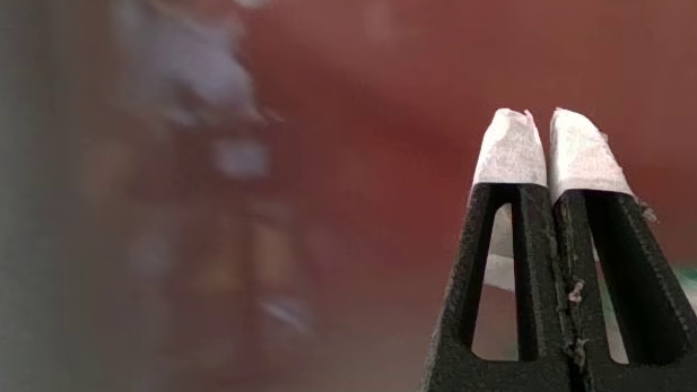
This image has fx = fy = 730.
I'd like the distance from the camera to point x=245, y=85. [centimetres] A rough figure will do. 26 cm, roughly.
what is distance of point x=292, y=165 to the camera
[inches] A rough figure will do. Close to 10 in.
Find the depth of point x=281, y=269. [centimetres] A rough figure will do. Roughly 28 cm from the viewpoint.
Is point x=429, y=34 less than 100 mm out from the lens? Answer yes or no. No
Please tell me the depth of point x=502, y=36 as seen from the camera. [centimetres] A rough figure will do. Approximately 24 cm.
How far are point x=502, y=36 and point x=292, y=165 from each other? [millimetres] Roughly 86 mm in a straight line.
